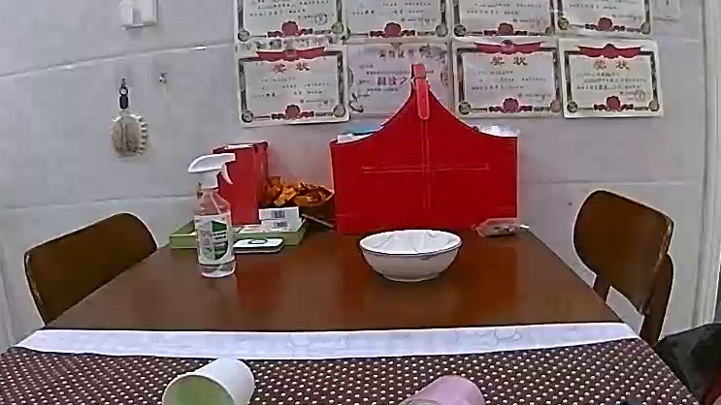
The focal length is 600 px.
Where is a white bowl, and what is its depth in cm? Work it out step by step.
Location: (398, 253)
Endpoints: (363, 255), (456, 255)
Size in pixels = 456 − 363 = 93 px
Real size ≈ 15.1 cm
Depth = focal length × real size / size in pixels = 600 × 15.1 / 93 = 97.4 cm
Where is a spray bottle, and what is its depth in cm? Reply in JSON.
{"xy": [214, 227], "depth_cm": 103.6}
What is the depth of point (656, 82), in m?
1.42
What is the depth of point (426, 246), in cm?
104.8
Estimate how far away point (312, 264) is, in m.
1.11
